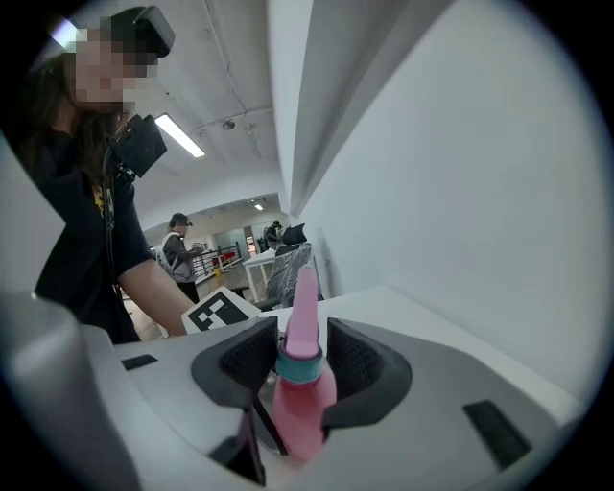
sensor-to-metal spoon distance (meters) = Not in the image.
